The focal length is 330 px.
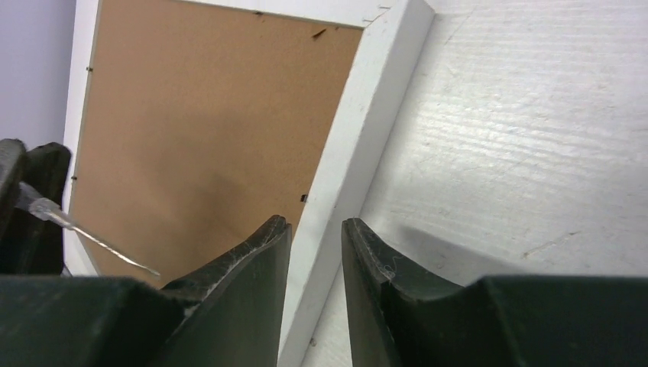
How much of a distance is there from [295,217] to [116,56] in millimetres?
318

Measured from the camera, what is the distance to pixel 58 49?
22.80 inches

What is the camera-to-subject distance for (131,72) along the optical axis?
336mm

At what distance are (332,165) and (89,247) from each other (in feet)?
1.25

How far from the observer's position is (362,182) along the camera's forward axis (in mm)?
171

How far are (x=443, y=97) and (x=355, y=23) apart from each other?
0.06 metres

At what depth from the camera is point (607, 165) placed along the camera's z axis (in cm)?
11.6

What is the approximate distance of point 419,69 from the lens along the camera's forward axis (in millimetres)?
162

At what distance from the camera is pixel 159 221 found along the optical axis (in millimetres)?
292

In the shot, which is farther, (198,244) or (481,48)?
(198,244)

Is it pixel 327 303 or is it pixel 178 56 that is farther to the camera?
pixel 178 56

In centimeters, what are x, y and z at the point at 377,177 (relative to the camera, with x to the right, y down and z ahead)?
(2.9, -0.3, 17.5)

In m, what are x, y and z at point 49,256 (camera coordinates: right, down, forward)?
(-0.150, 0.040, 0.180)

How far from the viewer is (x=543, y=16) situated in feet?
0.42

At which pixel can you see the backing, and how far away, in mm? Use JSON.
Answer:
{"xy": [191, 115], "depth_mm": 261}

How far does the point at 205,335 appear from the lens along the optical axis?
0.164 ft
